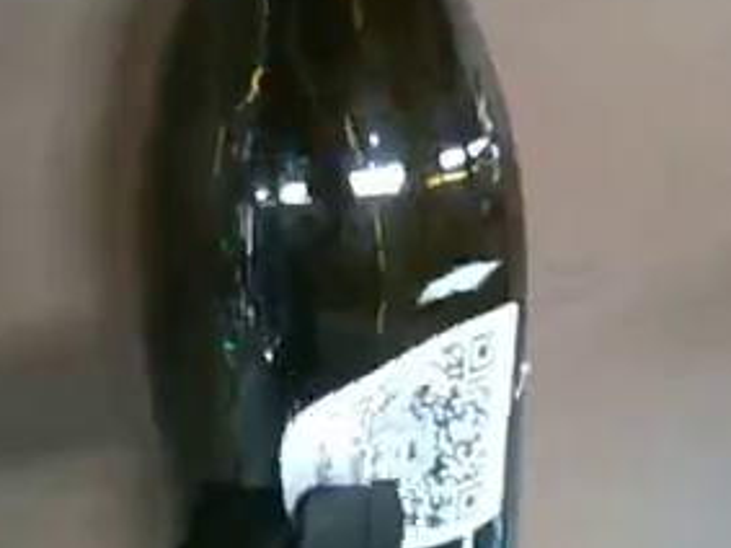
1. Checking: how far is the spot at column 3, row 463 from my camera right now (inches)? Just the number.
9.6
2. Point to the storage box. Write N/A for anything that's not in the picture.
N/A
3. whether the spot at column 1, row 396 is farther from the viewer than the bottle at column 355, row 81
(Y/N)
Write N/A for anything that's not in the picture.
Y
